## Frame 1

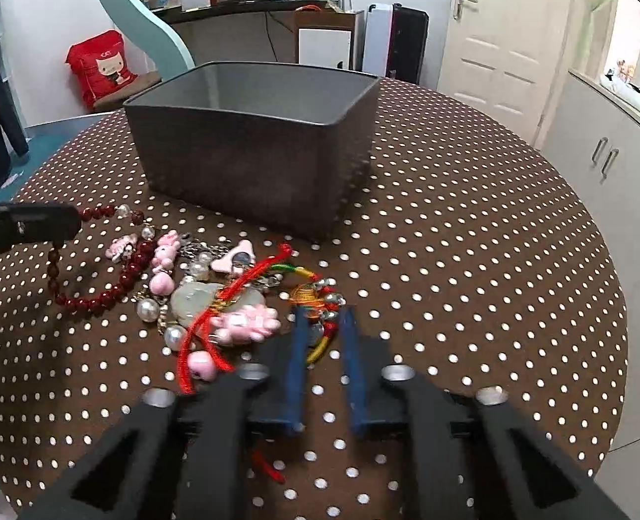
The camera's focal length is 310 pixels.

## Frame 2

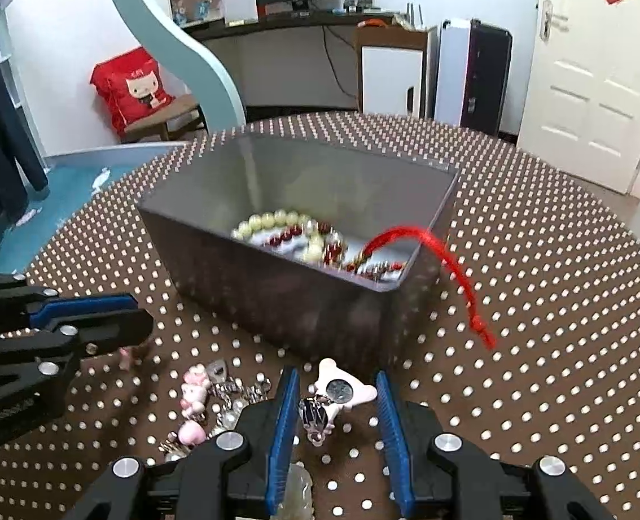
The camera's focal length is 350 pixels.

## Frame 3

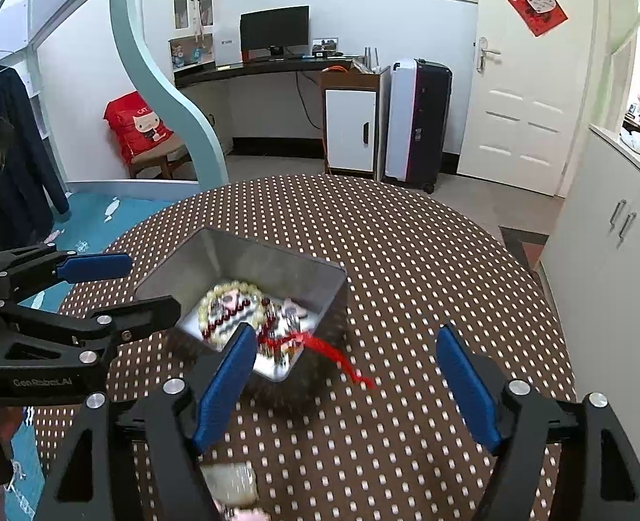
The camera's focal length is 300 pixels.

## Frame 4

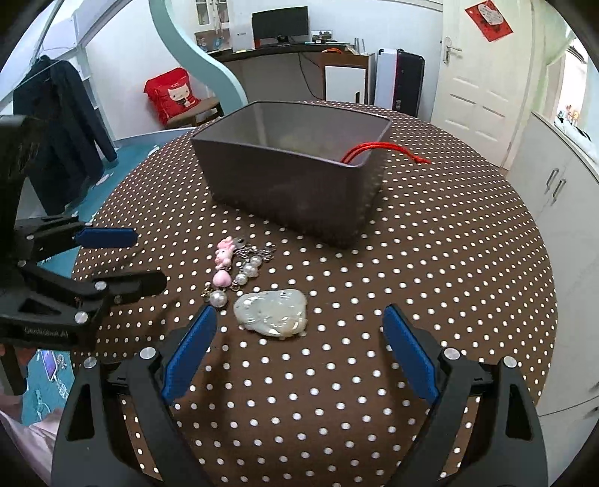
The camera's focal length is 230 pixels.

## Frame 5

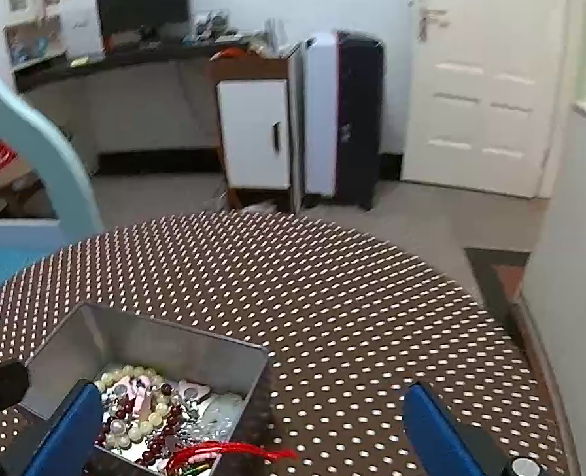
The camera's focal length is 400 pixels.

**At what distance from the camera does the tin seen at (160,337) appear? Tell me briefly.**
I'd say 9.9 inches.

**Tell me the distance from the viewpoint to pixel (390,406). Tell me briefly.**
10.5 inches.

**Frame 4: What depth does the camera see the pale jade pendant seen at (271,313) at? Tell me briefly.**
Depth: 5.1 inches.

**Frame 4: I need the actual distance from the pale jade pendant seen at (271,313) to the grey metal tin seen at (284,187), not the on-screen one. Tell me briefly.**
~3.2 inches

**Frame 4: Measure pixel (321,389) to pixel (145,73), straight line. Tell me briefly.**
81.3 inches

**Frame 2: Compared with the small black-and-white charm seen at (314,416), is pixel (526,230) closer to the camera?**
No.

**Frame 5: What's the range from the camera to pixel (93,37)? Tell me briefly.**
74.4 inches, roughly.

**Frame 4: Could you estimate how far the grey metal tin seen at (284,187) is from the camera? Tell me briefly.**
Looks like 5.9 inches.

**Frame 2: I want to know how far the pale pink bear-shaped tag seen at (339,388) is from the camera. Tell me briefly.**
About 4.8 inches.

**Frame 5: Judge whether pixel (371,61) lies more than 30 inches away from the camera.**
Yes.

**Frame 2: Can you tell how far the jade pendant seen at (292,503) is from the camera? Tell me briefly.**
I'd estimate 4.2 inches.

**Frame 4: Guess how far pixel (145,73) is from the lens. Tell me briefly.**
43.1 inches from the camera.

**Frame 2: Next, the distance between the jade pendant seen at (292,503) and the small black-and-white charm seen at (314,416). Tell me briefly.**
Estimated: 1.4 inches.

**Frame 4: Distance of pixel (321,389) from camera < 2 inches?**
No.

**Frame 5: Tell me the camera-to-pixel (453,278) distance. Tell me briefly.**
Pixel (453,278) sits about 59.4 inches away.

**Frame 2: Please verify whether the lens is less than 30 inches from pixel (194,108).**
No.

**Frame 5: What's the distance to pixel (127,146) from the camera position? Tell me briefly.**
It's roughly 93.4 inches from the lens.

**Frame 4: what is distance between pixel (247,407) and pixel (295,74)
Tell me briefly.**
94.4 inches

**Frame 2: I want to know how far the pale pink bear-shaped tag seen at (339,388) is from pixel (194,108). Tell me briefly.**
That's roughly 70.9 inches.

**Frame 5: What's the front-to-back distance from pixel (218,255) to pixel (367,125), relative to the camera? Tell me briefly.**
Just about 49.4 inches.

